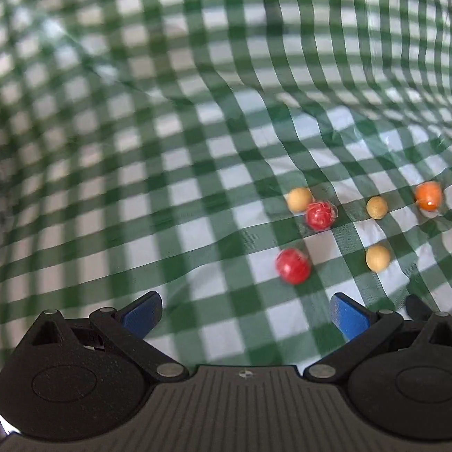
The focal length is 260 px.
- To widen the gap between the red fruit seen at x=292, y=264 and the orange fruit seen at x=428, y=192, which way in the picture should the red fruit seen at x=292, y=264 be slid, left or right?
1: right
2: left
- 2
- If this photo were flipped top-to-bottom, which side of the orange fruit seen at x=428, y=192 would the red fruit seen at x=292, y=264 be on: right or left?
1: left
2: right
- 1
